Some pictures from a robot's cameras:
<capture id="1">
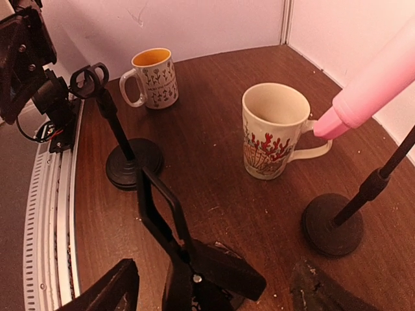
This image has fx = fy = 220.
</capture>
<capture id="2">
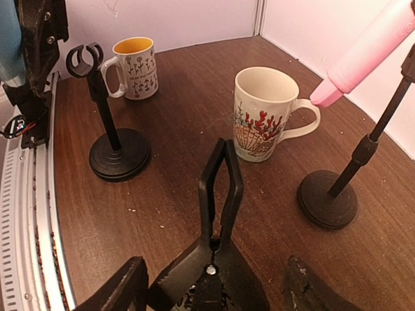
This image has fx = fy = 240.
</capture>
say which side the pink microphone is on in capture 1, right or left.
right

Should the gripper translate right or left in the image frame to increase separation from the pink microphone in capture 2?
left

